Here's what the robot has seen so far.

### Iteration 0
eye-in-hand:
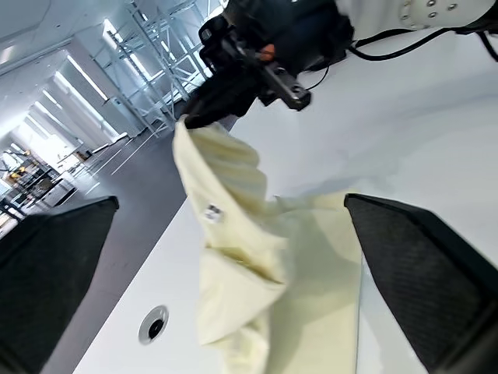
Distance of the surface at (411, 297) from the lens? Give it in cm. Approximately 6.3cm.
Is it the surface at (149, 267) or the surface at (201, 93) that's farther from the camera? The surface at (149, 267).

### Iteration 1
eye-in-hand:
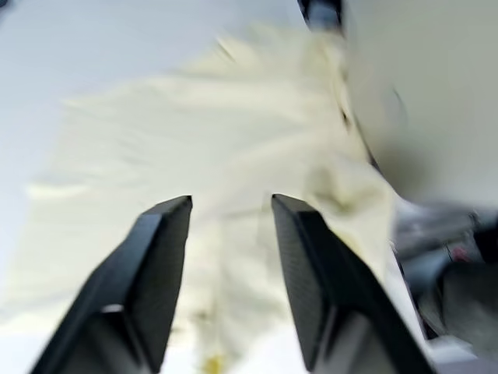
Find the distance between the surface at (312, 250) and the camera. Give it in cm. Approximately 6.2cm.
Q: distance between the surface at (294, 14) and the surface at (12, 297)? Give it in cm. Approximately 52.1cm.
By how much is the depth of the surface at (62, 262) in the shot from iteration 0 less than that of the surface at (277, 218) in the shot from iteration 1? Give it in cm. 2.9cm.

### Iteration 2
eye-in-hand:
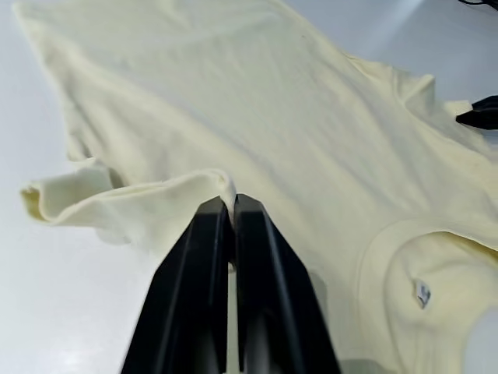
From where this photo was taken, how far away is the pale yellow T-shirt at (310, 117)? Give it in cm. Approximately 24.0cm.
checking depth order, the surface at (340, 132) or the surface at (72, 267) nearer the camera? The surface at (72, 267).
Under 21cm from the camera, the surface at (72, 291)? Yes.

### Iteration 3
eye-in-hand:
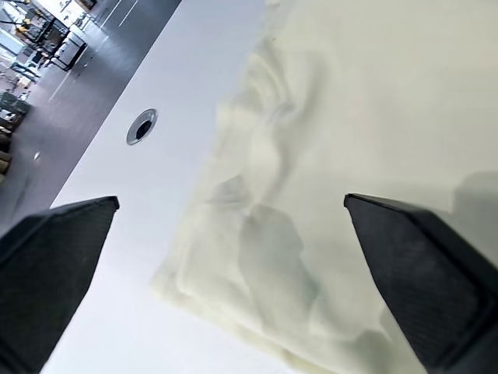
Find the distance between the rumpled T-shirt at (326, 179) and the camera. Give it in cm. Approximately 14.8cm.
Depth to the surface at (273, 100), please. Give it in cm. Approximately 21.7cm.
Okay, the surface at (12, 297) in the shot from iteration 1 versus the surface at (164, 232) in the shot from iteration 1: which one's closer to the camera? The surface at (164, 232) in the shot from iteration 1.

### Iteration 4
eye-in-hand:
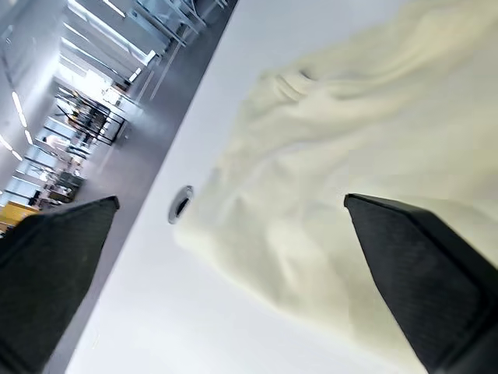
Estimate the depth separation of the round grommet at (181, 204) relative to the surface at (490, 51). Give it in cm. Approximately 25.3cm.
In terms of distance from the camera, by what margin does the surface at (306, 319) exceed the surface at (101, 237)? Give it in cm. Approximately 6.4cm.
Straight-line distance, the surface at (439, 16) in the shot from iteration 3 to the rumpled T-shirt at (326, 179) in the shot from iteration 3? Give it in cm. Approximately 13.7cm.
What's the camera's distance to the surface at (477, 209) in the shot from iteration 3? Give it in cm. Approximately 10.1cm.

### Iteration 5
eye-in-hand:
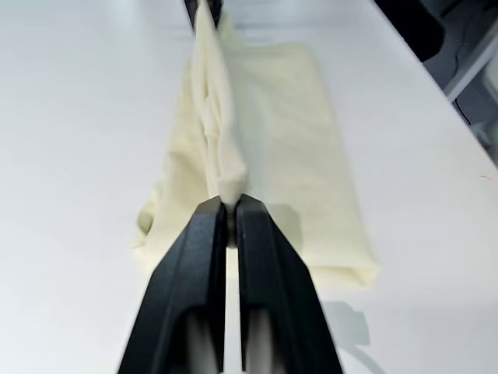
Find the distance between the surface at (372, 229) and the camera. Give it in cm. Approximately 17.4cm.
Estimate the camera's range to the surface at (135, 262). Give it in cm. Approximately 16.3cm.
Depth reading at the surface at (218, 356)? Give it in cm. Approximately 6.5cm.
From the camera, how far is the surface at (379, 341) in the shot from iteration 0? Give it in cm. Approximately 22.7cm.
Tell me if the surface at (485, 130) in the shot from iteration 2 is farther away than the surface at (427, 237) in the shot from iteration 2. Yes.
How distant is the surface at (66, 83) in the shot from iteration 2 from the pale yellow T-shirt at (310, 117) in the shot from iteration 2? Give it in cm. Approximately 22.5cm.
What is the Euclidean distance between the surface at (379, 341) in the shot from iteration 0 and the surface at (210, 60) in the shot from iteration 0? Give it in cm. Approximately 32.4cm.
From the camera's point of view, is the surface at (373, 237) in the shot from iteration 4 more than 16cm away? No.
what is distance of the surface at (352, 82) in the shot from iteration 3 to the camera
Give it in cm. Approximately 17.3cm.
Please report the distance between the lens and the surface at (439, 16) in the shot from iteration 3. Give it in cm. Approximately 15.6cm.
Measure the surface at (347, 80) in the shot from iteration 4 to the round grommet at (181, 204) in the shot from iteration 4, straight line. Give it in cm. Approximately 29.3cm.
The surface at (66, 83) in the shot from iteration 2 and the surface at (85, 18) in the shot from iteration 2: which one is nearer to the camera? The surface at (66, 83) in the shot from iteration 2.
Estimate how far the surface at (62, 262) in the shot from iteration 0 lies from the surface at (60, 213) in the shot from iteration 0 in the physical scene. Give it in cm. Approximately 1.4cm.
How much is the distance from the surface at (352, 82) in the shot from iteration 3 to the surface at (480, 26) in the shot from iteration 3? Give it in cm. Approximately 7.5cm.
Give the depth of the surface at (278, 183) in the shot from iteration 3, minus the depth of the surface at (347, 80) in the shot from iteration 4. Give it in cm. -5.6cm.
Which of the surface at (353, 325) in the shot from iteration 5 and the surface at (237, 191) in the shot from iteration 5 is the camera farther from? The surface at (353, 325) in the shot from iteration 5.
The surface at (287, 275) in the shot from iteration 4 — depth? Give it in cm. Approximately 17.5cm.
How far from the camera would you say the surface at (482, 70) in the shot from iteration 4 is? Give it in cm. Approximately 13.9cm.
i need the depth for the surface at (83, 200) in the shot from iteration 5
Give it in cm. Approximately 19.1cm.
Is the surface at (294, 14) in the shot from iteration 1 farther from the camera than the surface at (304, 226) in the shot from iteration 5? Yes.
